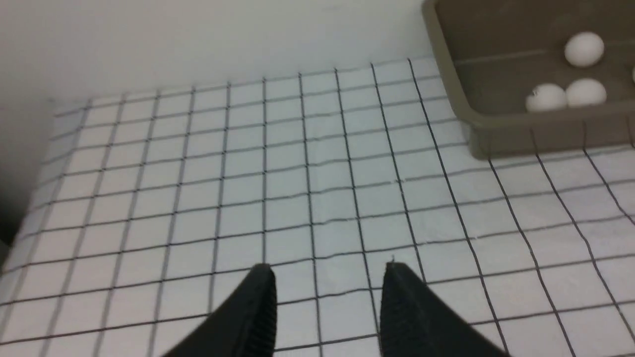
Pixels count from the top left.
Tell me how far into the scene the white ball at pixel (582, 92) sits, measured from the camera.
46.9 cm

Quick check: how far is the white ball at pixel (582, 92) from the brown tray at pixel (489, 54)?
12.0 cm

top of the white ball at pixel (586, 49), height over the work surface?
3.9 cm

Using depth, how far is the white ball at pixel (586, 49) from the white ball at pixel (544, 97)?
9.5 cm

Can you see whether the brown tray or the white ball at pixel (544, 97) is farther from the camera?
the brown tray

